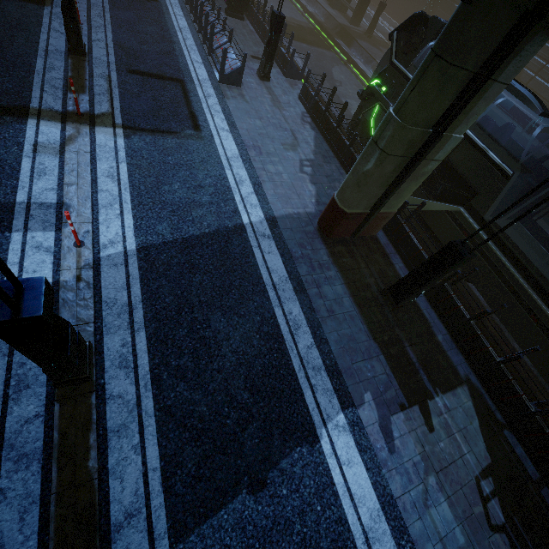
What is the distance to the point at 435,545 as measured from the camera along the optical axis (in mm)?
4965

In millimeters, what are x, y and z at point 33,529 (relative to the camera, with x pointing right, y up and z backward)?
(-3191, -3372, -3627)

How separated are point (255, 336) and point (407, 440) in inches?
155

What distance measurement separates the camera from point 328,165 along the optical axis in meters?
11.0

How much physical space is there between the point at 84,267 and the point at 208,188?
394cm

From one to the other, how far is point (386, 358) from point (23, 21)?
16.4m

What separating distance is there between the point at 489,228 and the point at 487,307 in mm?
4642

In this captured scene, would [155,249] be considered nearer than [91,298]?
No

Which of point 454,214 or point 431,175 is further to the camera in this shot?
point 431,175

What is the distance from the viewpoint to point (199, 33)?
13898 millimetres

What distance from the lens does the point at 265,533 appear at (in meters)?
4.31

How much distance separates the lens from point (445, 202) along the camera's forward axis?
920 centimetres

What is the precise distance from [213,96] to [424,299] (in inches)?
431

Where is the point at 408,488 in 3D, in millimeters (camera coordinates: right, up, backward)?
(2613, -4166, -5344)

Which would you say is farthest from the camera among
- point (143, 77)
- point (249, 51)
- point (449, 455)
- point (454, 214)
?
point (249, 51)

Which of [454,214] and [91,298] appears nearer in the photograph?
[91,298]

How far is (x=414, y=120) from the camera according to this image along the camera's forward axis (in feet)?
18.5

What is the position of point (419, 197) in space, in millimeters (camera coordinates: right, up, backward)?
(5251, 2773, -9914)

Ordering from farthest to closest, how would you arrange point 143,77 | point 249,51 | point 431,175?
point 249,51, point 143,77, point 431,175

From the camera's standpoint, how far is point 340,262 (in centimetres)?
819

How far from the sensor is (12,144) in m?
6.77

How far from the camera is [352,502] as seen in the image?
16.1 ft

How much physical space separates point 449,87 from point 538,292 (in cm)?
571
